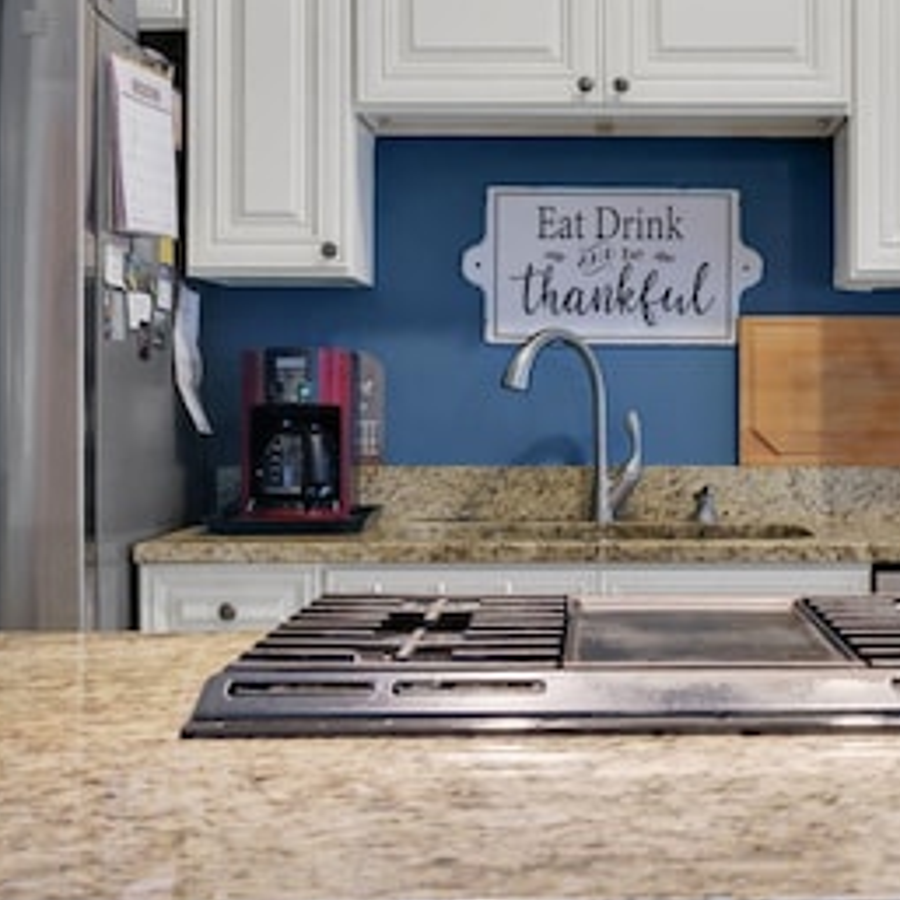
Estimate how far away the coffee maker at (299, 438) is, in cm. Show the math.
Edges: (299, 347), (299, 527)
Real span ~ 33.9 cm
Apparent span = 527 - 347 = 180 px
Focal length ~ 1660 px
Distance from the camera = focal length * real span / apparent span = 1660 * 33.9 / 180 = 312.6 cm
